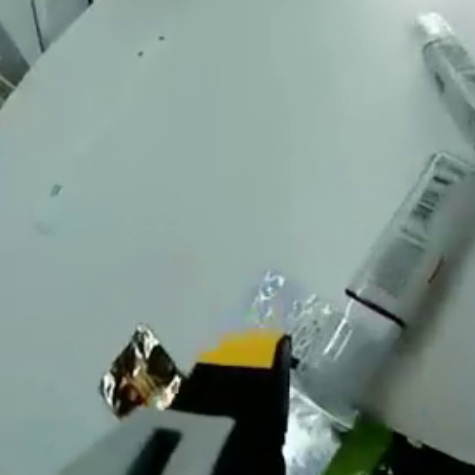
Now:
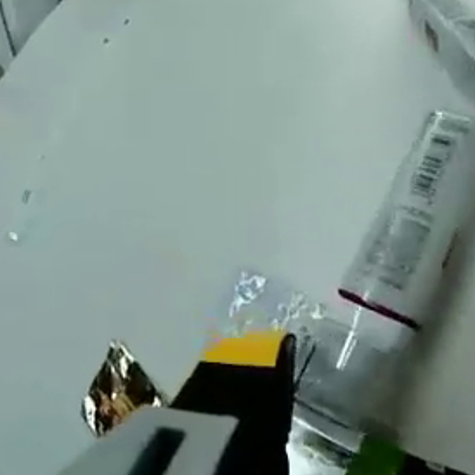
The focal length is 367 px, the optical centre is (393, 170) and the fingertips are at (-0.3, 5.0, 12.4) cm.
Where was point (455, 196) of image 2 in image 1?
[445, 228]
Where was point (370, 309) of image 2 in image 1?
[371, 308]
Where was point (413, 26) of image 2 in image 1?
[425, 71]
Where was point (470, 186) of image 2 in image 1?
[458, 221]
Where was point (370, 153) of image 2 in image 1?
[378, 182]
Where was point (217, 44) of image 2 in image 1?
[247, 69]
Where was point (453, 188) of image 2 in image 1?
[445, 220]
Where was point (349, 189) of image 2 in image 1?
[358, 211]
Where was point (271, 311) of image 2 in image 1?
[287, 306]
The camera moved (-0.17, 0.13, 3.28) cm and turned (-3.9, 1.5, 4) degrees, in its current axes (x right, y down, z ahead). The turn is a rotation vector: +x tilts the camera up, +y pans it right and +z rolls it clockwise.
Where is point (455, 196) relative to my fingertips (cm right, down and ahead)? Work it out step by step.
Match in image 1: (445, 228)
Lens distortion: small
With the camera's turn undone = (445, 228) rotated by (3.9, -1.5, -4) degrees = (438, 199)
Parallax in x = 438 − 455 = -17 px
Pixels from centre = 438 − 393 = 45 px
Depth = (focal length × move right − pixels from centre × move ahead) / parallax = (367 × (-0.17) − 45 × 3.28) / (-17) = (-62.39 − 147.6) / (-17) = -209.99 / (-17) = 12.4 cm
Right of the camera = (x − centre x) × depth / focal length = (455 − 393) × 12.4 / 367 = 2.1 cm
Down from the camera = (y − centre y) × depth / focal length = (196 − 170) × 12.4 / 367 = 0.9 cm
From the fingertips = (right, down, depth) − fingertips = (2.1, 0.9, 12.4) − (-0.3, 5.0, 12.4) = (2.4, -4.1, 0.0) cm
Between the fingers? no
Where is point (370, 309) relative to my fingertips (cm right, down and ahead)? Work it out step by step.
Match in image 1: (371, 308)
Lens distortion: small
With the camera's turn undone = (371, 308) rotated by (3.9, -1.5, -4) degrees = (371, 282)
Parallax in y = 282 − 309 = -27 px
Pixels from centre = 282 − 170 = 112 px
Depth = (focal length × move down − pixels from centre × move ahead) / parallax = (367 × 0.13 − 112 × 3.28) / (-27) = (47.71 − 367.36) / (-27) = -319.65 / (-27) = 11.8 cm
Right of the camera ≈ -0.8 cm
Down from the camera ≈ 4.7 cm
From the fingertips = (right, down, depth) − fingertips = (-0.8, 4.7, 11.8) − (-0.3, 5.0, 12.4) = (-0.5, -0.3, -0.6) cm
Between the fingers? yes
